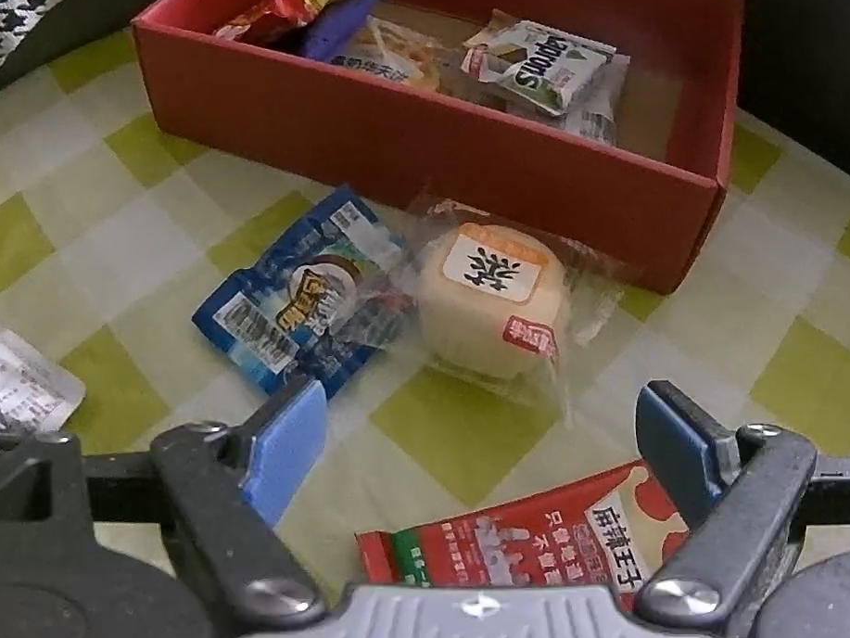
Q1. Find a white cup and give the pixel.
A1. I can't find the white cup in this picture.

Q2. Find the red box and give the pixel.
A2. 435,135

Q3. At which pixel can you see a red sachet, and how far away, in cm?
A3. 527,538, 22.1 cm

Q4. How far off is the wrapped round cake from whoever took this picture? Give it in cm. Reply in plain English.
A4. It's 24.3 cm away.

